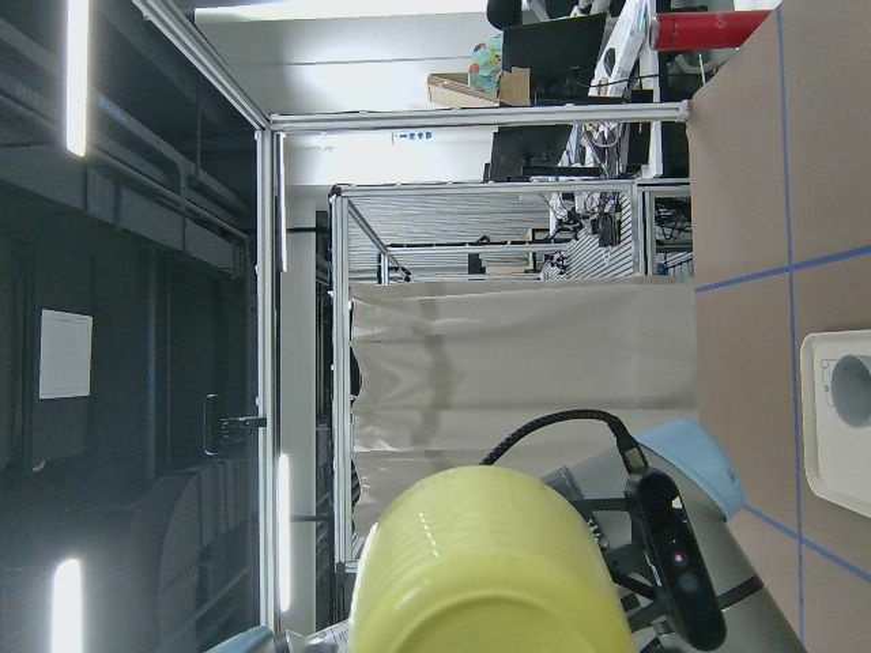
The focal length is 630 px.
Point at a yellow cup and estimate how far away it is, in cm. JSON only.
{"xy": [479, 563], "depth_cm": 17.6}
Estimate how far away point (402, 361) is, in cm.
195.5
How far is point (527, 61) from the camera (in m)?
2.088
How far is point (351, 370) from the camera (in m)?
2.002
